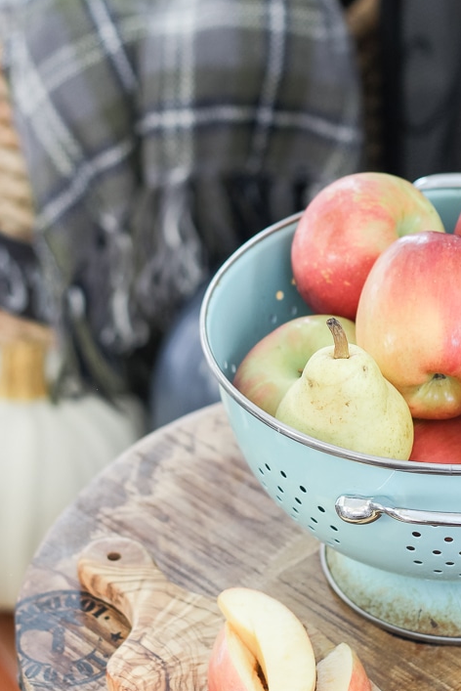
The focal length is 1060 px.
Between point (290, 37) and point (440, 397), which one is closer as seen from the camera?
point (440, 397)

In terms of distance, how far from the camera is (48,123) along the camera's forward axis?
1325 millimetres

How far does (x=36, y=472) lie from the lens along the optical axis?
131 centimetres

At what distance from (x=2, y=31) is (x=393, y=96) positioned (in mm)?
548

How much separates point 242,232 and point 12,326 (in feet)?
1.28

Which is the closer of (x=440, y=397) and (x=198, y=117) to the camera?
(x=440, y=397)

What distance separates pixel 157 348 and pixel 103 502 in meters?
0.73

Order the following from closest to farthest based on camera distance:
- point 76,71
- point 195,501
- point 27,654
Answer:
point 27,654 → point 195,501 → point 76,71

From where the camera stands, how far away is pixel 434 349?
1.89 ft

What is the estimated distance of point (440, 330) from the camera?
575 mm

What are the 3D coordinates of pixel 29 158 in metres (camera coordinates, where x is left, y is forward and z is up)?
(0.25, 1.34, 0.23)

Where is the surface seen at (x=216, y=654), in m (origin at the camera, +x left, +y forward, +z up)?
(0.01, 0.57, -0.17)

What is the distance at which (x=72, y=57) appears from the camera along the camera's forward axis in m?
1.33

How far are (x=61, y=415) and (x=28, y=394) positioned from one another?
50 mm

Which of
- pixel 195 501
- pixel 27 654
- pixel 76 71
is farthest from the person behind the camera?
pixel 76 71

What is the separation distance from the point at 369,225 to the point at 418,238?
0.21 ft

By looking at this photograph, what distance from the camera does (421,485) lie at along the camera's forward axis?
528mm

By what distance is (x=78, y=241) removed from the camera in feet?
4.44

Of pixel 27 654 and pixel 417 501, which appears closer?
pixel 417 501

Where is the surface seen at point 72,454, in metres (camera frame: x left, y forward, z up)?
(0.20, 1.32, -0.14)

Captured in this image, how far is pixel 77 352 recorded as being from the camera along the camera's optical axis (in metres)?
1.41

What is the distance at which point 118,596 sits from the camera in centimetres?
67

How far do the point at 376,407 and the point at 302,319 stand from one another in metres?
0.13
